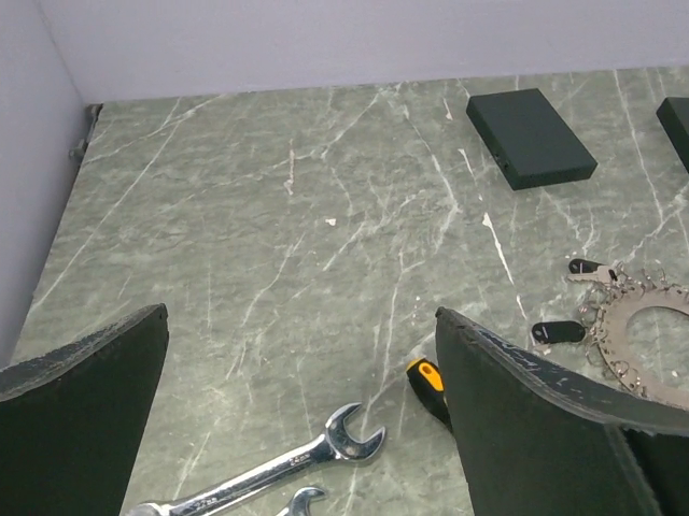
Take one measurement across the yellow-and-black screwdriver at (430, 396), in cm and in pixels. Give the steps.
Real size ≈ 5.1 cm
Edge pixels: (418, 359), (438, 420)
Apparent size = √((438 - 418)² + (420 - 359)²) = 64 px
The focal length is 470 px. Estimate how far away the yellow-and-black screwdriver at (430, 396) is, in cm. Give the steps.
Depth = focal length × real size / apparent size = 470 × 5.1 / 64 = 37.5 cm
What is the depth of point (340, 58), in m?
0.67
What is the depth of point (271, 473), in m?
0.37
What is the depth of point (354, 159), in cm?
59.7
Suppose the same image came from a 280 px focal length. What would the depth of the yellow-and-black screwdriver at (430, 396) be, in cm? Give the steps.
Depth = focal length × real size / apparent size = 280 × 5.1 / 64 = 22.3 cm
